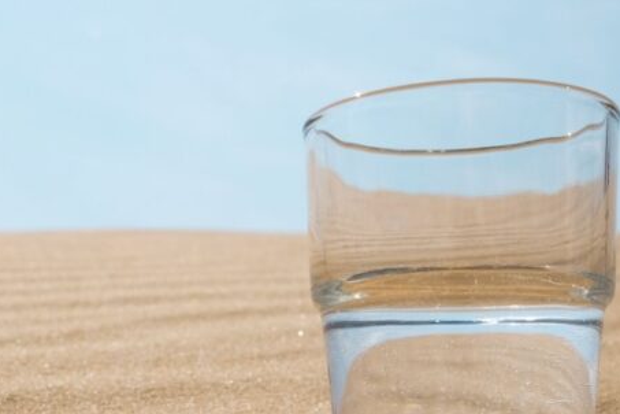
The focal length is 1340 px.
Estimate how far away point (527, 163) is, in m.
0.346
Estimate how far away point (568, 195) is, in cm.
34.5
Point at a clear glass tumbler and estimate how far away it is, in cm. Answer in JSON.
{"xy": [464, 302], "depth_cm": 34.8}
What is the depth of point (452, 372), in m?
0.348
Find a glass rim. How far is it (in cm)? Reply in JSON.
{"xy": [460, 82], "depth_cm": 34.9}
